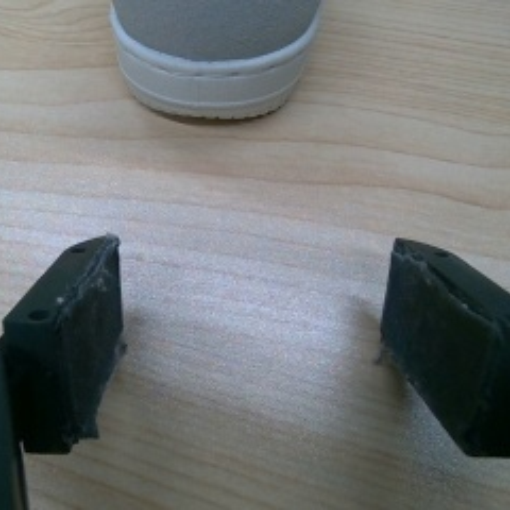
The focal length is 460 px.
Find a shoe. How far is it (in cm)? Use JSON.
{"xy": [211, 54], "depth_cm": 11.6}
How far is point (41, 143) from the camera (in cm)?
13.4
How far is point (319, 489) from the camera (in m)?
0.092
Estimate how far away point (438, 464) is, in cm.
9.4
